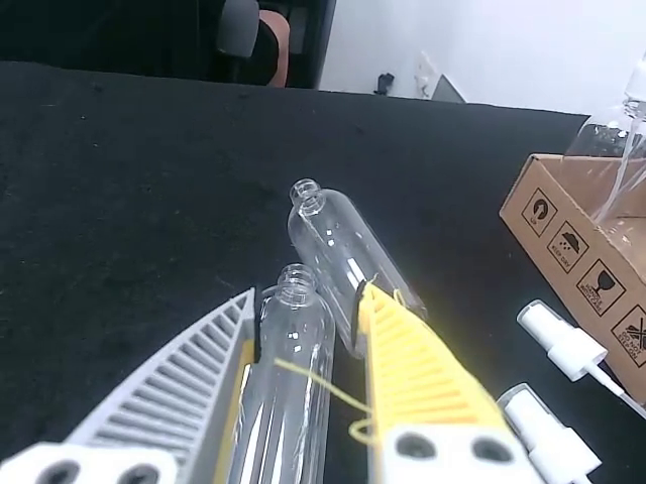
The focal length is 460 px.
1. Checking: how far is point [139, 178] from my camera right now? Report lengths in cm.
Approx. 29.8 cm.
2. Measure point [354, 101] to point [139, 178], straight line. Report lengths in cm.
Approx. 21.6 cm.
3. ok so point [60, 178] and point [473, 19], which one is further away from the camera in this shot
Point [473, 19].
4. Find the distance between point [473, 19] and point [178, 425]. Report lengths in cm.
Approx. 146.7 cm.
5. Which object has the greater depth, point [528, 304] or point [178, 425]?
Point [528, 304].
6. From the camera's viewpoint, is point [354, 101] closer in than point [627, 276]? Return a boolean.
False
